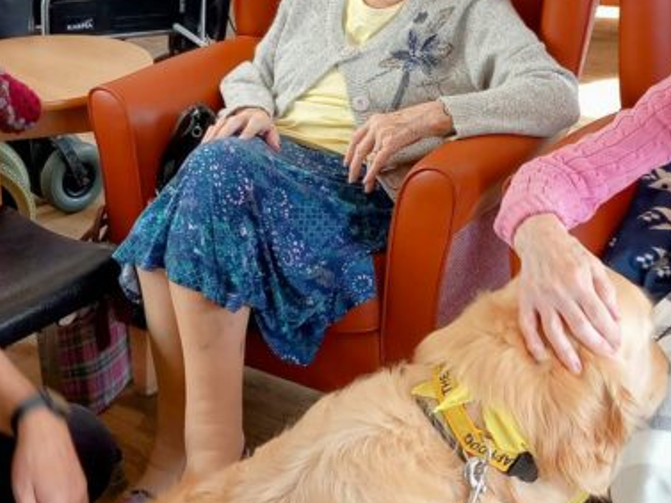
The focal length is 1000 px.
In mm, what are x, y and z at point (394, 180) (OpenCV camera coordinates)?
(112, -135, 1895)

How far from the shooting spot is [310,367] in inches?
74.3

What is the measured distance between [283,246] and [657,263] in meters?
0.63

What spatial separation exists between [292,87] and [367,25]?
20cm

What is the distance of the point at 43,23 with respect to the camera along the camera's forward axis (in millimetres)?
3636

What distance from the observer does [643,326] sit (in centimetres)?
110

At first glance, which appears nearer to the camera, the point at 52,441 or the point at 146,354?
the point at 52,441

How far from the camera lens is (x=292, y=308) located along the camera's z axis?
1.76 m

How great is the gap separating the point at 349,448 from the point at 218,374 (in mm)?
773

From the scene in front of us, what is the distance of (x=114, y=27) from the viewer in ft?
12.4

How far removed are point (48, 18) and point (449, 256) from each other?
8.57ft

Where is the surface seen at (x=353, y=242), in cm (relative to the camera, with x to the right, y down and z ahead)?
(3, -2, 182)

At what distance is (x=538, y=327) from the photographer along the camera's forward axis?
41.7 inches

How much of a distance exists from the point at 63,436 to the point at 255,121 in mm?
860

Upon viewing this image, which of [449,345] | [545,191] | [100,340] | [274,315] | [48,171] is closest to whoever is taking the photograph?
[449,345]

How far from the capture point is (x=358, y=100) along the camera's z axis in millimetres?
2011

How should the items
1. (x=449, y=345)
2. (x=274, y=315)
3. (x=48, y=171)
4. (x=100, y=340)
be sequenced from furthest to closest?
(x=48, y=171)
(x=100, y=340)
(x=274, y=315)
(x=449, y=345)

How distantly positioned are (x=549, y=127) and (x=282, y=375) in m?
0.70

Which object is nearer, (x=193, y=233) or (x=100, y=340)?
(x=193, y=233)

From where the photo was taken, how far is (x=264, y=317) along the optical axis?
1775 millimetres

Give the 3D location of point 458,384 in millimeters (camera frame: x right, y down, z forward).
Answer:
(128, 139, 1036)

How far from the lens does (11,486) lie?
1.38 meters

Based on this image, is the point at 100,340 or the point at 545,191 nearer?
the point at 545,191
